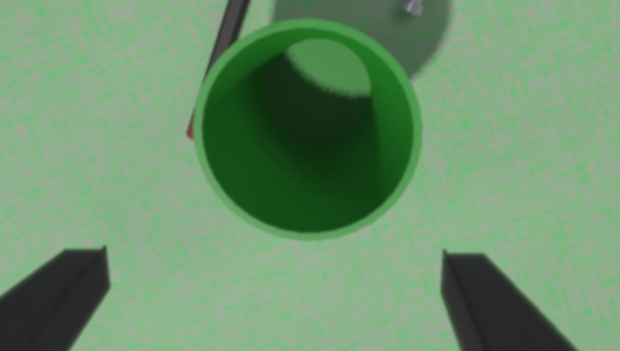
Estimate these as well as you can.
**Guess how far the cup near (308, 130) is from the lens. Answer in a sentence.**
The camera is 11.5 inches from the cup near (308, 130).

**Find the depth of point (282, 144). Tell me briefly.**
11.0 inches or so.

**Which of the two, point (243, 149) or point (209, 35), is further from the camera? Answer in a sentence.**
I think point (209, 35).

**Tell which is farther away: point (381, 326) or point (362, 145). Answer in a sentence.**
Point (381, 326), it's more distant.

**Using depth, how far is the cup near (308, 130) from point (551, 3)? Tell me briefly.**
Around 5.0 inches.

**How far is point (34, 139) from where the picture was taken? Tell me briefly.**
About 12.1 inches.

